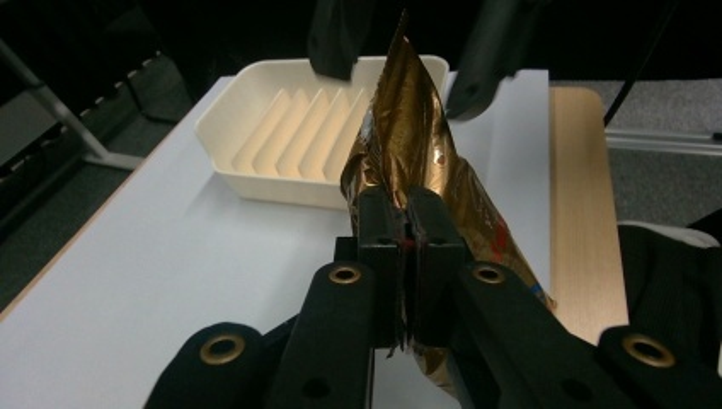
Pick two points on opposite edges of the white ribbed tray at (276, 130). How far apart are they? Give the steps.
Physical size ≈ 15.9 cm
Opposite edges: (278, 200), (294, 59)
Apparent size = √((294 − 278)² + (200 − 59)²) = 142 px
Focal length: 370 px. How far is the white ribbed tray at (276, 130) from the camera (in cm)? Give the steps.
Depth = focal length × physical size / apparent size = 370 × 15.9 / 142 = 41.4 cm
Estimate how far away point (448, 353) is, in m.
0.081
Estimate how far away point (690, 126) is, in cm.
116.5
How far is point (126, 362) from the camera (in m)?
0.310
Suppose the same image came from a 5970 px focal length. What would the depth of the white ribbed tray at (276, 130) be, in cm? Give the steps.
Depth = focal length × physical size / apparent size = 5970 × 15.9 / 142 = 668.5 cm
